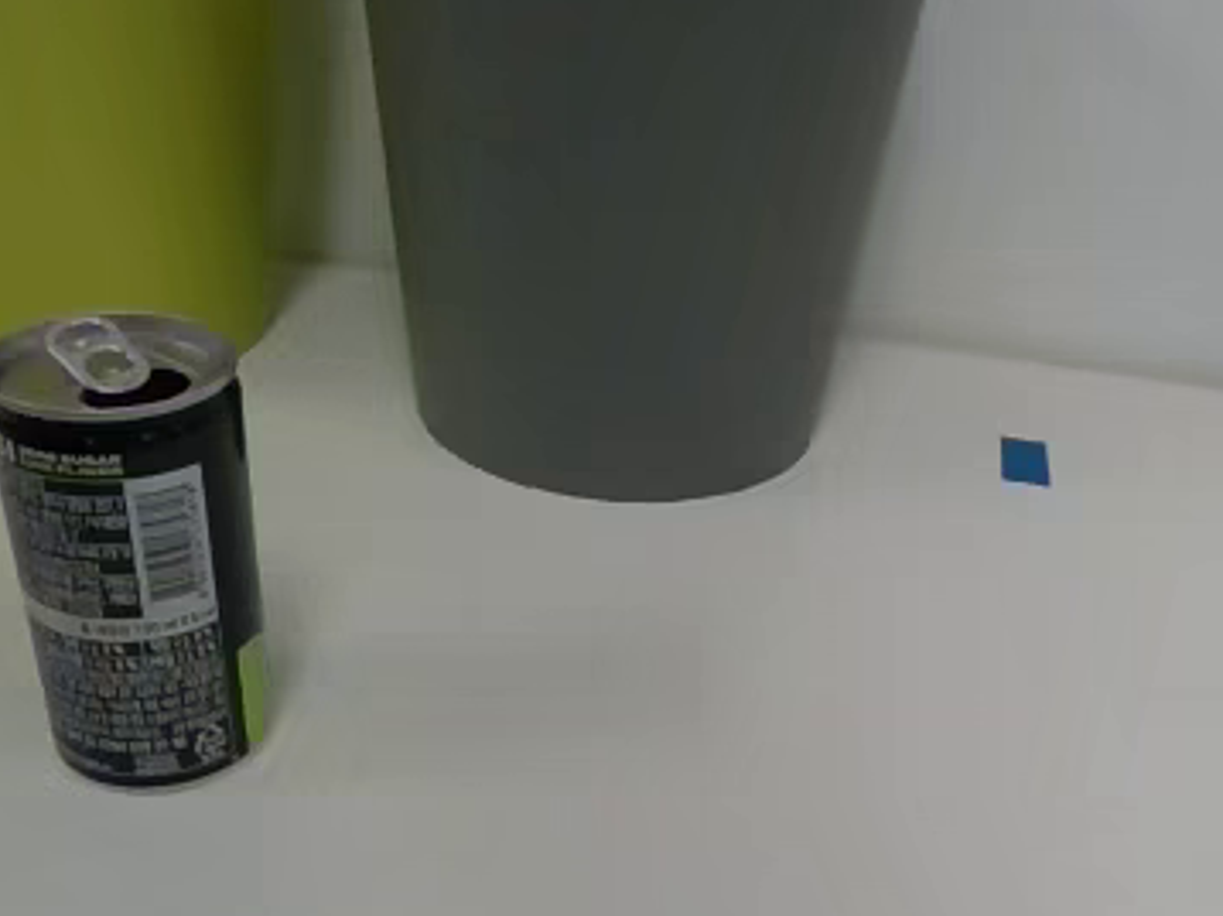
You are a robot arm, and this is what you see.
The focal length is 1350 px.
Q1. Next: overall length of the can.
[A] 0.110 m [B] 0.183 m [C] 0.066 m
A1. [A]

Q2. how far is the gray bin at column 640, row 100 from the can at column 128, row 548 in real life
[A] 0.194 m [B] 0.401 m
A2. [A]

